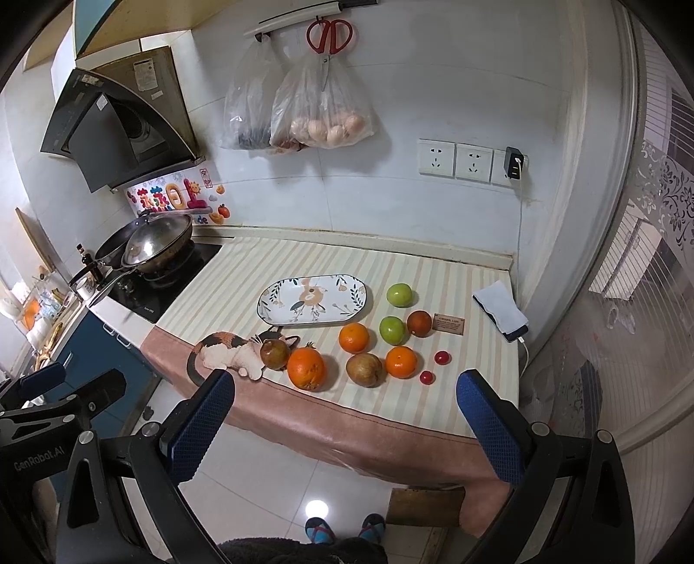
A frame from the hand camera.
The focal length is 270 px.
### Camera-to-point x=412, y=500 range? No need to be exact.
0.73 m

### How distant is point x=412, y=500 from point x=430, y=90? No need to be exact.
1.21 m

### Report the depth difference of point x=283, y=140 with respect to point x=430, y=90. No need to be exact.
0.10 m

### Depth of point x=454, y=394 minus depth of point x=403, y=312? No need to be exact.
-0.16 m

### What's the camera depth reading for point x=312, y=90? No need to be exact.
0.45 m

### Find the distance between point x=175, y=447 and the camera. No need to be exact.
0.06 m

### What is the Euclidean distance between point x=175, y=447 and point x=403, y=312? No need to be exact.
0.59 m

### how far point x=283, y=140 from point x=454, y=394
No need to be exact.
0.65 m

